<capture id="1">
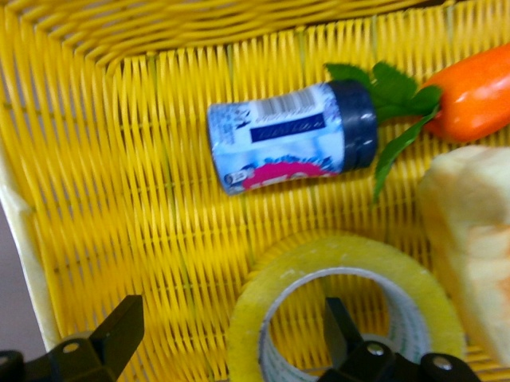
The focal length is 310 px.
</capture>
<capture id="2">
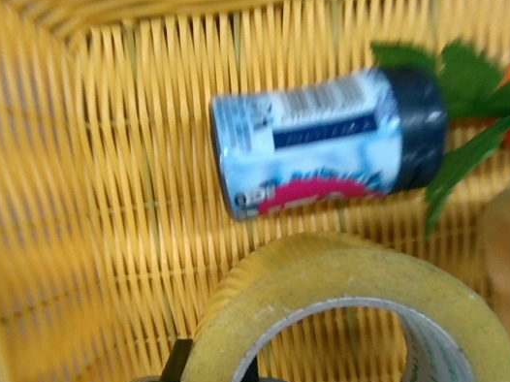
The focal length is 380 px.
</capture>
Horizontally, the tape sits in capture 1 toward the right.
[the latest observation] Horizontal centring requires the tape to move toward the left.
